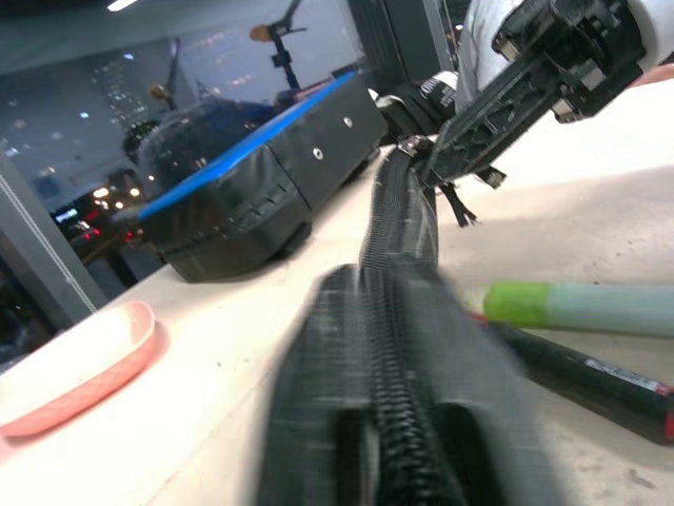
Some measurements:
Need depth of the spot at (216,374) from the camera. Approximately 30.6 cm
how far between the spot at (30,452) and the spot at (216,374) Approximately 14.9 cm
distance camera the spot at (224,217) Approximately 41.3 cm
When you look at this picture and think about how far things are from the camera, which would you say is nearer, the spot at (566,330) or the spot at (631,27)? The spot at (631,27)
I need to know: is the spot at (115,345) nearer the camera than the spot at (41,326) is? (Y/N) Y
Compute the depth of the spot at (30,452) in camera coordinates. Approximately 30.7 cm
